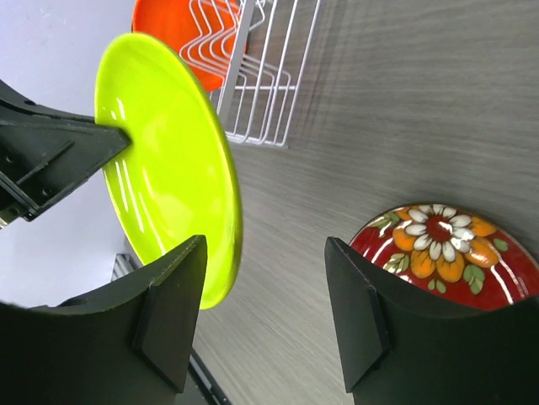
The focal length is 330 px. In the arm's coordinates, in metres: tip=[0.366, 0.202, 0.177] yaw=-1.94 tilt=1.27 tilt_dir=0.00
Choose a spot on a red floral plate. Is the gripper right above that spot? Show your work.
Red floral plate: pixel (440, 248)
Spot straight below the gripper: (264, 242)
Error right in the image ≈ 0.015 m
Error up in the image ≈ 0.005 m
Image right, in the arm's axes = (cos(yaw), sin(yaw)) = (cos(-1.94), sin(-1.94)) = (-0.361, -0.933)
Image up, in the arm's axes = (-sin(yaw), cos(yaw)) = (0.933, -0.361)
Move = error right * image right + error up * image up = 0.015 * (-0.361, -0.933) + 0.005 * (0.933, -0.361) = (-0.001, -0.016) m
New position = tip + move = (0.366, 0.202) + (-0.001, -0.016) = (0.365, 0.186) m
Length of the move = sqrt((-0.001)^2 + (-0.016)^2) = 0.016 m
Lined up (within 0.02 m)? 0.016 < 0.02, so yes
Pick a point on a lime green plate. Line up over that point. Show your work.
Lime green plate: pixel (173, 181)
Spot straight below the gripper: (264, 242)
Error right in the image ≈ -0.074 m
Error up in the image ≈ 0.042 m
Image right, in the arm's axes = (cos(yaw), sin(yaw)) = (cos(-1.94), sin(-1.94)) = (-0.361, -0.933)
Image up, in the arm's axes = (-sin(yaw), cos(yaw)) = (0.933, -0.361)
Move = error right * image right + error up * image up = -0.074 * (-0.361, -0.933) + 0.042 * (0.933, -0.361) = (0.066, 0.054) m
New position = tip + move = (0.366, 0.202) + (0.066, 0.054) = (0.432, 0.256) m
Length of the move = sqrt(0.066^2 + 0.054^2) = 0.085 m
Lined up to begin with (within 0.02 m)? 0.085 >= 0.02, so no
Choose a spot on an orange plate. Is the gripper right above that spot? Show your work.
Orange plate: pixel (167, 20)
Spot straight below the gripper: (264, 242)
Error right in the image ≈ -0.253 m
Error up in the image ≈ 0.312 m
Image right, in the arm's axes = (cos(yaw), sin(yaw)) = (cos(-1.94), sin(-1.94)) = (-0.361, -0.933)
Image up, in the arm's axes = (-sin(yaw), cos(yaw)) = (0.933, -0.361)
Move = error right * image right + error up * image up = -0.253 * (-0.361, -0.933) + 0.312 * (0.933, -0.361) = (0.382, 0.123) m
New position = tip + move = (0.366, 0.202) + (0.382, 0.123) = (0.748, 0.325) m
Length of the move = sqrt(0.382^2 + 0.123^2) = 0.401 m
Lined up (within 0.02 m)? 0.401 >= 0.02, so no
